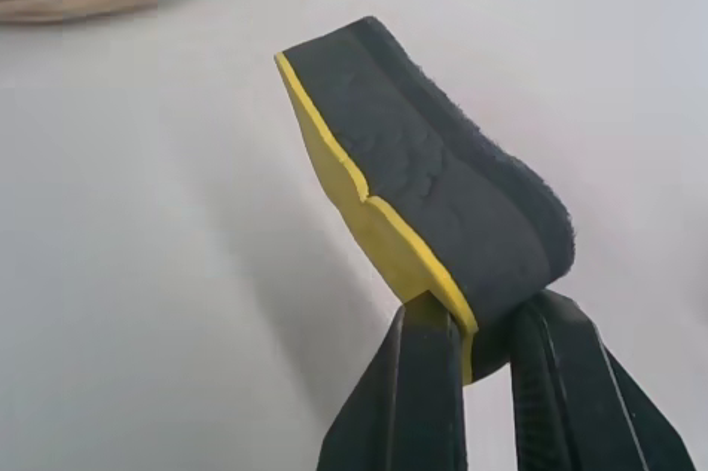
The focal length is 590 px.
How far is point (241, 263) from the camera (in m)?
0.198
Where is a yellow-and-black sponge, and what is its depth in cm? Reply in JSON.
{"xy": [414, 182], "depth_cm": 10.0}
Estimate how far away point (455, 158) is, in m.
0.105
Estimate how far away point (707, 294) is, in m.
0.189
